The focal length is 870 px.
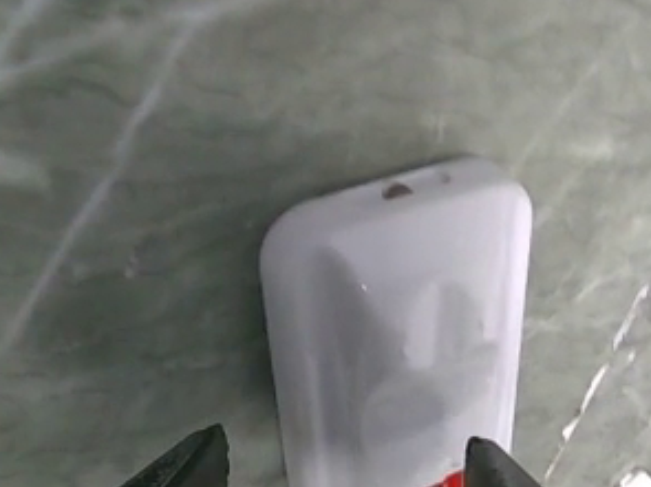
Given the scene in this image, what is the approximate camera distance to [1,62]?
118mm

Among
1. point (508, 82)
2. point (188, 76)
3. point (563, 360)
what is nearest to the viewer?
point (188, 76)

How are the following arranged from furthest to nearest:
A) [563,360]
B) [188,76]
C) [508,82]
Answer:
[563,360] → [508,82] → [188,76]

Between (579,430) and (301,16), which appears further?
(579,430)

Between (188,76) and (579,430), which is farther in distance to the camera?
(579,430)

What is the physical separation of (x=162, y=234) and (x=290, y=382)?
35 mm

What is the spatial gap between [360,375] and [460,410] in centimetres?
2.6

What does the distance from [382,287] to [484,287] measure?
21mm

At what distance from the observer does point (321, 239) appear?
0.452 ft

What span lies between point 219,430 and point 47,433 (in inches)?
1.14

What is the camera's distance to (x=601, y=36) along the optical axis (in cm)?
16.2

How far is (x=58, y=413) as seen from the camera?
0.478 feet

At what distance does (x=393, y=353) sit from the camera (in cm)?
14.8

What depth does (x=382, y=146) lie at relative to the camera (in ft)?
0.495

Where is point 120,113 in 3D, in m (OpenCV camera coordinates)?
(-0.029, -0.018, 0.128)

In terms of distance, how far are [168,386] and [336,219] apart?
4.4 centimetres

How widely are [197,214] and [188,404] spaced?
3.8 cm

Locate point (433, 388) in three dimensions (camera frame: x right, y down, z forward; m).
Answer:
(0.020, 0.027, 0.155)

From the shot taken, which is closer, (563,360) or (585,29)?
(585,29)

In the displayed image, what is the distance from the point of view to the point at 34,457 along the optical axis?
14.7 centimetres

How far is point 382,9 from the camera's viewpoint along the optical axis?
5.49 inches

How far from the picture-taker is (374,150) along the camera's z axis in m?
0.151

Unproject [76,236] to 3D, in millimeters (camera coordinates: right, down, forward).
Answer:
(-37, -1, 134)
